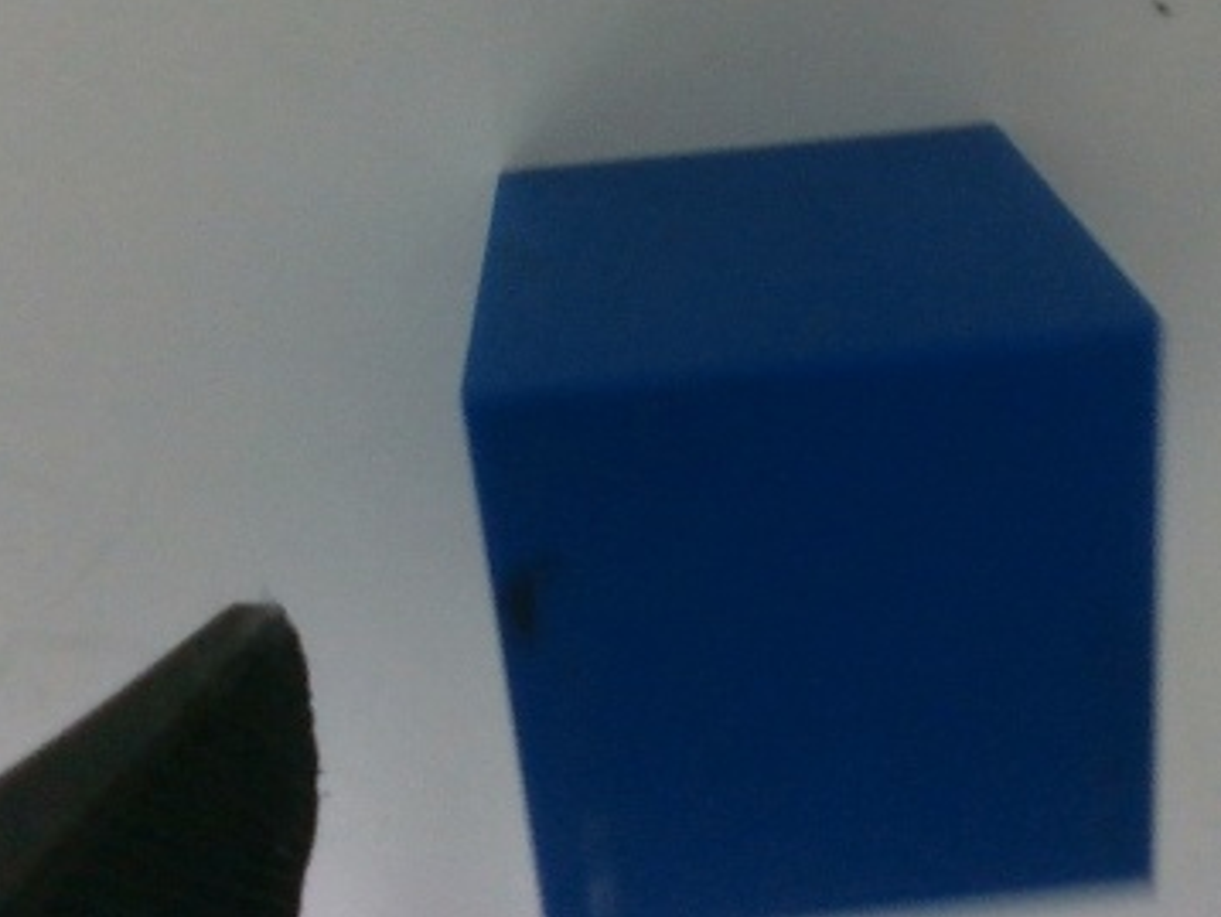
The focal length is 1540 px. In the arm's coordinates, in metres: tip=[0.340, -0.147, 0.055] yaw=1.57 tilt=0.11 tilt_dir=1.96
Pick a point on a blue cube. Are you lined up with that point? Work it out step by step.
Blue cube: pixel (799, 499)
Spot straight below the gripper: (771, 733)
Gap right in the picture: about 0.002 m
Gap up in the picture: about 0.020 m
Picture right, in the arm's axes = (cos(yaw), sin(yaw)) = (cos(1.57), sin(1.57)) = (0.001, 1.000)
Picture up, in the arm's axes = (-sin(yaw), cos(yaw)) = (-1.000, 0.001)
Move = gap right * picture right + gap up * picture up = 0.002 * (0.001, 1.000) + 0.020 * (-1.000, 0.001) = (-0.020, 0.002) m
Goal = tip + move = (0.340, -0.147) + (-0.020, 0.002) = (0.320, -0.145) m
Distance to move = sqrt((-0.020)^2 + 0.002^2) = 0.02010 m
Lined up (within 0.02 m)? 0.02010 >= 0.02, so no
